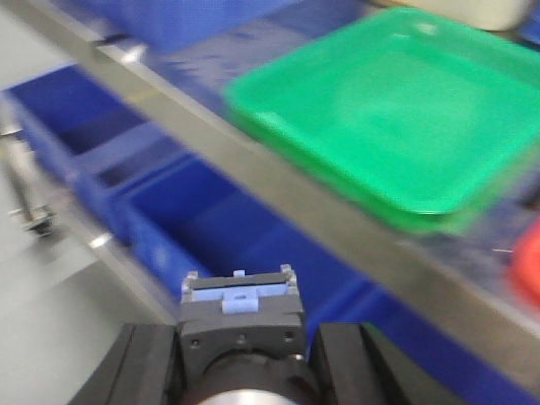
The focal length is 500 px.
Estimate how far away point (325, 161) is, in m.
0.420
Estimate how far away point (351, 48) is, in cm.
60.2
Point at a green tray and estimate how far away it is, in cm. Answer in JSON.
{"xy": [413, 111], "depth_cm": 52.5}
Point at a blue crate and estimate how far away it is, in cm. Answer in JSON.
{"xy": [77, 127], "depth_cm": 131.9}
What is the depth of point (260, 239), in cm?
105.2
